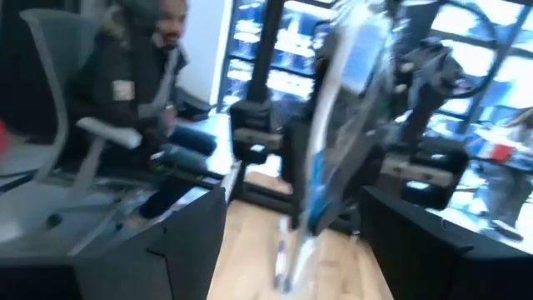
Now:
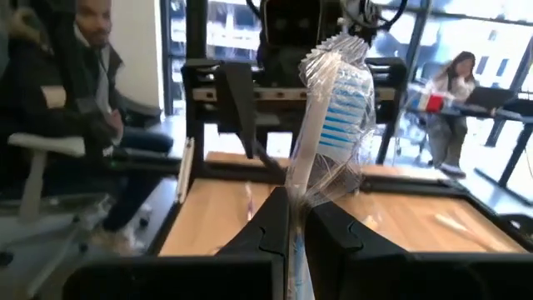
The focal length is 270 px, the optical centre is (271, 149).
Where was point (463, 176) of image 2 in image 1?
[519, 239]
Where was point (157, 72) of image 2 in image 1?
[215, 70]
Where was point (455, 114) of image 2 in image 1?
[523, 169]
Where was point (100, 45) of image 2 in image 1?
[170, 46]
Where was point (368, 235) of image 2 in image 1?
on the gripper
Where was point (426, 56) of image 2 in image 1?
[498, 96]
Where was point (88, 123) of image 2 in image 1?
[144, 127]
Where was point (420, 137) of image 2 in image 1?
[476, 185]
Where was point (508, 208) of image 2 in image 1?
out of view
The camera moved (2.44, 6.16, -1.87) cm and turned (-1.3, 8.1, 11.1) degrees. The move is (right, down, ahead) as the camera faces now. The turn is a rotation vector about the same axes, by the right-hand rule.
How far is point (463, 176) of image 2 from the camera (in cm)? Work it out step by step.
Same point in image 1: (519, 239)
Lens distortion: small
Without the rotation = (519, 239) rotated by (1.3, -8.1, -11.1) degrees = (466, 183)
Disparity in y = 183 - 176 = 7 px, too small to triangulate
Estimated depth ≈ 283.1 cm
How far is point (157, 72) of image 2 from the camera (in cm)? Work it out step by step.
Same point in image 1: (215, 70)
Lens distortion: small
Without the rotation = (215, 70) rotated by (1.3, -8.1, -11.1) degrees = (158, 76)
Disparity in y = 76 - 72 = 4 px, too small to triangulate
Estimated depth ≈ 331.6 cm
